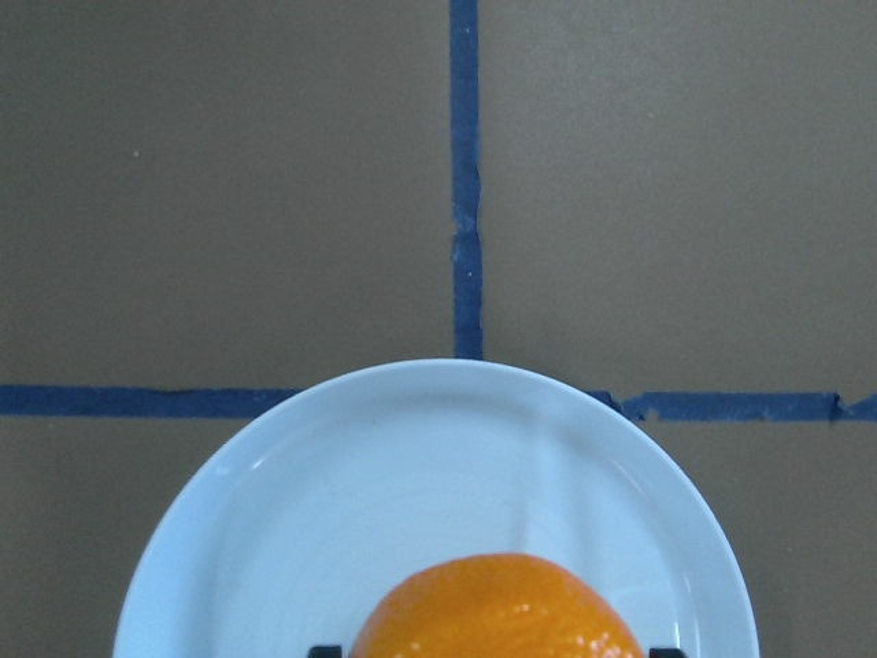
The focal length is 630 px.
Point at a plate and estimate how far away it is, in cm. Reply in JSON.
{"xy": [343, 481], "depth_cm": 20.3}
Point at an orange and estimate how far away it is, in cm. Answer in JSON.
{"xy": [499, 612], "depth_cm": 15.1}
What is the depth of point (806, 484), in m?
0.213
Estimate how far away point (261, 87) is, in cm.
21.9
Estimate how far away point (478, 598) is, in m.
0.156
